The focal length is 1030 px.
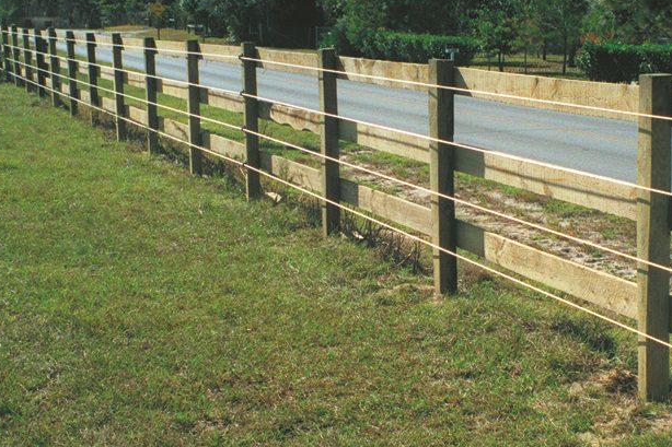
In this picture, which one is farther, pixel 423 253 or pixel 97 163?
pixel 97 163

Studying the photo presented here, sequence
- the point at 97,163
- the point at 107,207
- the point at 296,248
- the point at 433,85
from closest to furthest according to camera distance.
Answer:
the point at 433,85 → the point at 296,248 → the point at 107,207 → the point at 97,163

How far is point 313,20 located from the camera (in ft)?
206

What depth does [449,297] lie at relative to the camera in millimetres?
6397

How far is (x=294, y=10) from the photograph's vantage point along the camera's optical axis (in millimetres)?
62462

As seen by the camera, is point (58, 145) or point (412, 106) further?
point (412, 106)

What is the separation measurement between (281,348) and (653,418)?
2.09 meters

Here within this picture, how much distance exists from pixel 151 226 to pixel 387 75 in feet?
8.77

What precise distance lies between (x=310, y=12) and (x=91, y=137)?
161ft

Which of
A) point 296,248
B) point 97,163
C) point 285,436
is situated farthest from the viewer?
point 97,163

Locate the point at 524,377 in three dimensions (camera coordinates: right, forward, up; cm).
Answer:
(94, 505, -77)

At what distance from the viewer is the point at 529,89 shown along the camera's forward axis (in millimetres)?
5486

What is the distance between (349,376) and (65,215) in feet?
16.1

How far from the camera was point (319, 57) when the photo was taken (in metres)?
8.18

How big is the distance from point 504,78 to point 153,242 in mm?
3509

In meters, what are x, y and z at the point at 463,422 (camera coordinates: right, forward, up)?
(0.57, 4.60, -0.89)

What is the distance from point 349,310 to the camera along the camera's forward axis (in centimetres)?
630

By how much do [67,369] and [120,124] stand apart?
963 centimetres

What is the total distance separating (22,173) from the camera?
39.0ft

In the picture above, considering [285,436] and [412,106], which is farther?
[412,106]

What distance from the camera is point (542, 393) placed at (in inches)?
191

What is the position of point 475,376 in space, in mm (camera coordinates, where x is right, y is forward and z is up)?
(704, 5159, -772)

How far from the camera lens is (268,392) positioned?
506cm
